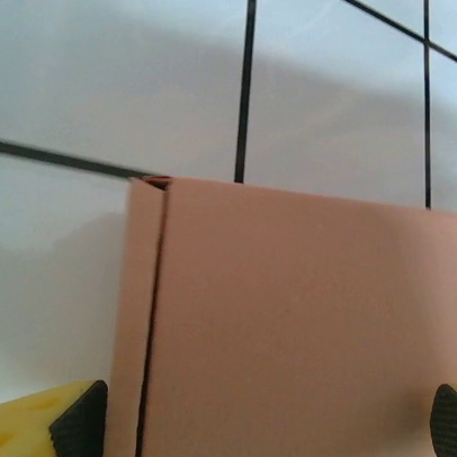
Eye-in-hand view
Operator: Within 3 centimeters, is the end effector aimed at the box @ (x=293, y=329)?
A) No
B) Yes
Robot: B
